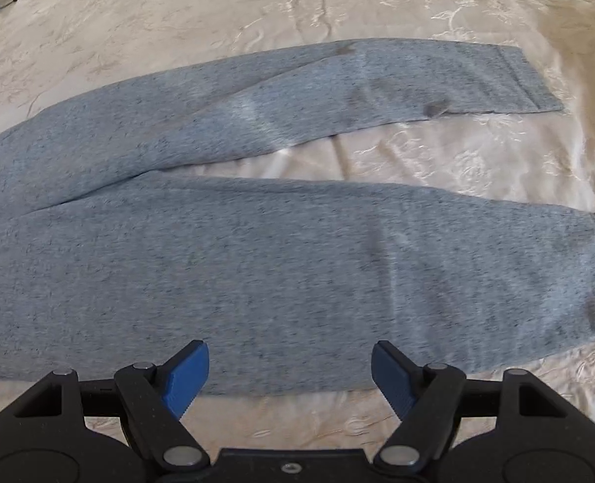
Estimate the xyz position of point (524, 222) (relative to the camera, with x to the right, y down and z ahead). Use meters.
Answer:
(0.227, -0.023, 0.318)

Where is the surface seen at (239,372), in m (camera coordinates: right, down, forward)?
(-0.045, 0.100, 0.268)

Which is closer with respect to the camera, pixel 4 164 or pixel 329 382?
pixel 329 382

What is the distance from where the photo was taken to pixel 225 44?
0.475 m

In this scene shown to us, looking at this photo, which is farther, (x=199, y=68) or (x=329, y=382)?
(x=199, y=68)

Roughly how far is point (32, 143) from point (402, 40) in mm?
528

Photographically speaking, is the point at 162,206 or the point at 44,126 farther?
the point at 44,126

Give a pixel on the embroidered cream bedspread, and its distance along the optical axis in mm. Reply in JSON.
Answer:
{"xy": [461, 148], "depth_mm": 372}

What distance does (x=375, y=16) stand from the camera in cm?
49.1

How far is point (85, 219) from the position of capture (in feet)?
1.096

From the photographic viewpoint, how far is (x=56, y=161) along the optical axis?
1.218ft

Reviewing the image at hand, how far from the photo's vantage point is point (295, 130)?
0.379 metres

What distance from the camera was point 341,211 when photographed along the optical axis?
1.069 feet

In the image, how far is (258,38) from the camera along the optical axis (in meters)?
0.475

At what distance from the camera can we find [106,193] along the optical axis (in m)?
0.344

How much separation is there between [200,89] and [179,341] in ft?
0.985

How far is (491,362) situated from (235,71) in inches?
16.76

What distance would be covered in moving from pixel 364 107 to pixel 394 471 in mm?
390
